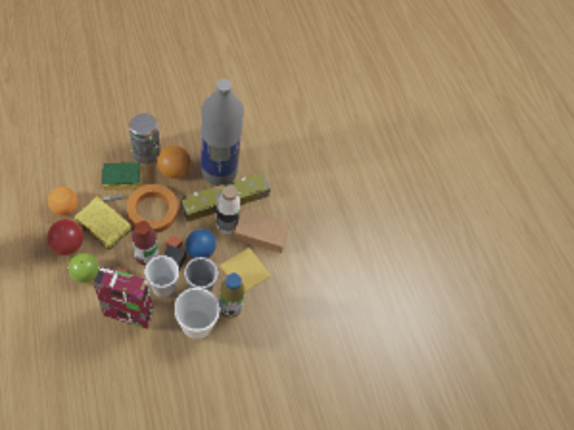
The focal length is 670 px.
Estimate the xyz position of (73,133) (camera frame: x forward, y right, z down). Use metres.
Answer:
(1.576, -0.521, -0.199)

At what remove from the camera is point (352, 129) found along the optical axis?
1675 millimetres

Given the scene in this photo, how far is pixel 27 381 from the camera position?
128.2 centimetres

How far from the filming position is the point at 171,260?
1.363m

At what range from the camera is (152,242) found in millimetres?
1361

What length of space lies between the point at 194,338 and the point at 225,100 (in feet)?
1.597

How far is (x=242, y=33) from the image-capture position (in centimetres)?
179.3

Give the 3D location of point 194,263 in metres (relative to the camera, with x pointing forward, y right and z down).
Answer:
(1.369, -0.190, 0.101)

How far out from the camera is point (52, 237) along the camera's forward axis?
136.6cm

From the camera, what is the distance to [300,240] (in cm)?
151.0

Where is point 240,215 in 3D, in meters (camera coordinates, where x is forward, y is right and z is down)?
(1.484, -0.104, 0.002)

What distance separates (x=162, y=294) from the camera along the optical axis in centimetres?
138.6

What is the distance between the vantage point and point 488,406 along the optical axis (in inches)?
54.68
